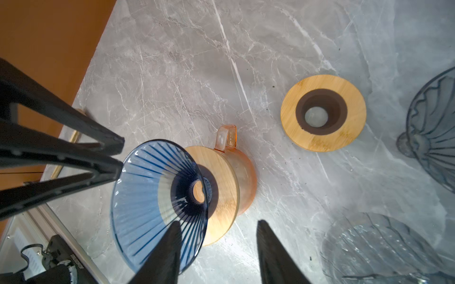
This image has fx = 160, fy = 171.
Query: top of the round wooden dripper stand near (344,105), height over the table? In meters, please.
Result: 0.027 metres.
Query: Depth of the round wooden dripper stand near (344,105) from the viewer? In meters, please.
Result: 0.204 metres.
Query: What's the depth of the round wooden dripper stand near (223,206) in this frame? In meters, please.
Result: 0.157 metres.
